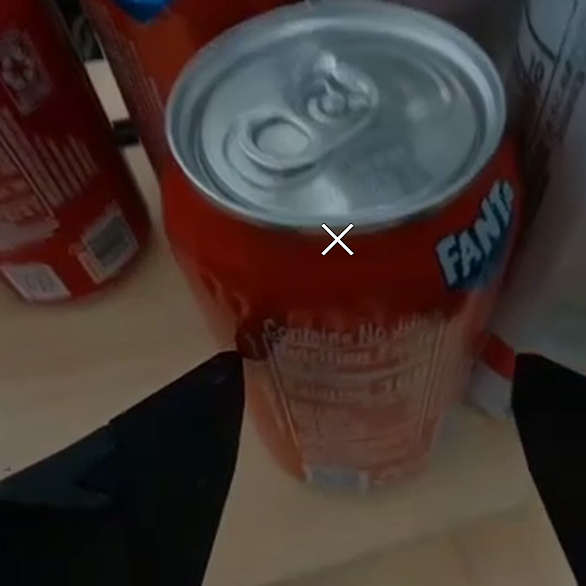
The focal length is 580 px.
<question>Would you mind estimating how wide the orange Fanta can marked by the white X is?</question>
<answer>53mm</answer>
